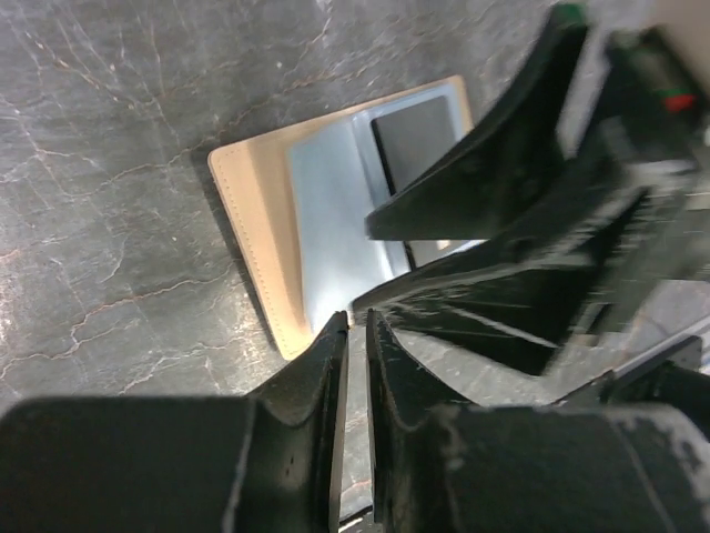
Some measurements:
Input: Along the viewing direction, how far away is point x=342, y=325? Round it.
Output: 13 centimetres
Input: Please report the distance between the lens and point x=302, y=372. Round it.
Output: 9 centimetres
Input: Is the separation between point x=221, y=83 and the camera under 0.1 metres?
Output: no
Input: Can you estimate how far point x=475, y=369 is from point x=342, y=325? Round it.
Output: 20 centimetres
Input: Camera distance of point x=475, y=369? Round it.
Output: 30 centimetres
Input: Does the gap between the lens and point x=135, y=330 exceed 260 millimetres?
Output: no
